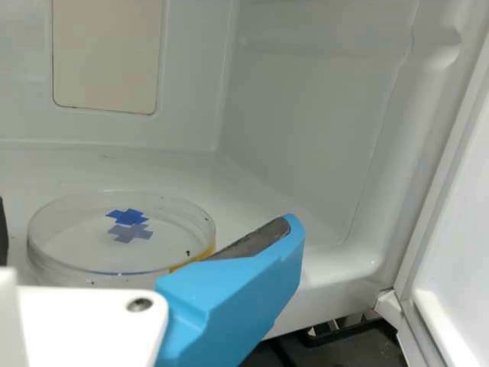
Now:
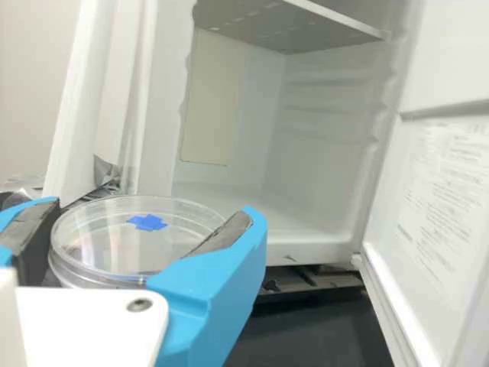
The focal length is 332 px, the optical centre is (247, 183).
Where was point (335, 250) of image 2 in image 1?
[347, 291]
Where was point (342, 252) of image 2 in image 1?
[360, 293]
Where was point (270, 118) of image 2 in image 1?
[225, 24]
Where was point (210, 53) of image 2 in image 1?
out of view
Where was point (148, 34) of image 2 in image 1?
out of view
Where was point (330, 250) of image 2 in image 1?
[335, 293]
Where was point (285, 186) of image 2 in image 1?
[251, 149]
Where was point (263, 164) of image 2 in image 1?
[217, 110]
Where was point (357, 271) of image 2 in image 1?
[386, 320]
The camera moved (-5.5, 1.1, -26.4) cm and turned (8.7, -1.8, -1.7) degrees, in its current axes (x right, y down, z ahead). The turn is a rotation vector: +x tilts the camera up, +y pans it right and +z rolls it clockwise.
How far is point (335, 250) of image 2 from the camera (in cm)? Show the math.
In image 1: (347, 291)
Lens distortion: small
Without the rotation = (347, 291) rotated by (-8.7, 1.8, 1.7) degrees = (361, 355)
Parallax in y = 355 − 250 = 105 px
Pixels from centre = 355 − 183 = 172 px
Depth = (focal length × move down − pixels from centre × move ahead) ÷ parallax = (332 × 1.1 − 172 × (-26.4)) ÷ 105 = (365.2 − (-4540.8)) ÷ 105 = 4906 ÷ 105 = 46.7 cm
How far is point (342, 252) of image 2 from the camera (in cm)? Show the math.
In image 1: (360, 293)
Lens distortion: small
Without the rotation = (360, 293) rotated by (-8.7, 1.8, 1.7) degrees = (375, 358)
Parallax in y = 358 − 252 = 106 px
Pixels from centre = 358 − 183 = 175 px
Depth = (focal length × move down − pixels from centre × move ahead) ÷ parallax = (332 × 1.1 − 175 × (-26.4)) ÷ 106 = (365.2 − (-4620)) ÷ 106 = 4985.2 ÷ 106 = 47.0 cm
